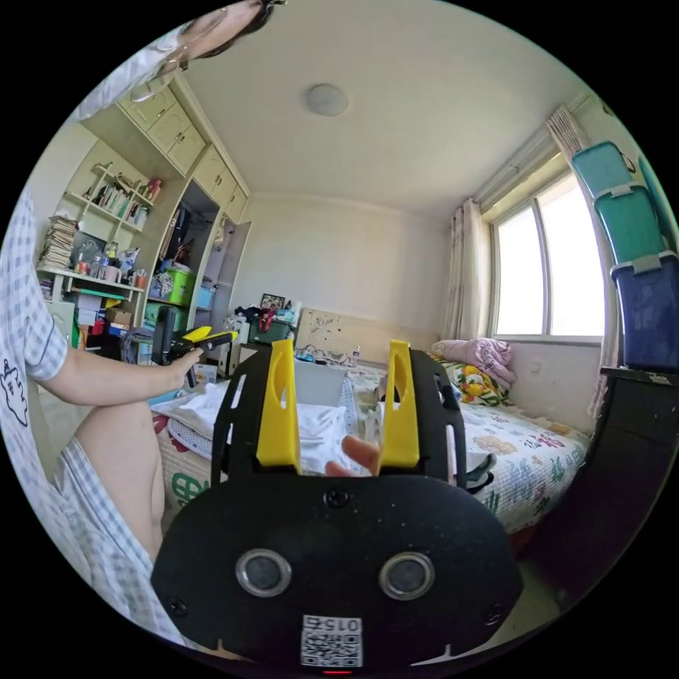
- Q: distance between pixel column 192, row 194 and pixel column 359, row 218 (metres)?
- Estimated: 3.5 m.
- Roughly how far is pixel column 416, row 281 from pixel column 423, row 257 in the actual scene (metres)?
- Looks like 0.6 m.
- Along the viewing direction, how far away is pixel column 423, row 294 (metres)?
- Roughly 3.9 m from the viewpoint.
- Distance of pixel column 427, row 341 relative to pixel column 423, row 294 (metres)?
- roughly 1.0 m
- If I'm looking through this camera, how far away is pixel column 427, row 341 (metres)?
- 3.9 m from the camera.
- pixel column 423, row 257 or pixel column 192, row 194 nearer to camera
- Looks like pixel column 192, row 194.
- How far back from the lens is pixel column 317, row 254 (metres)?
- I'd say 3.9 m.
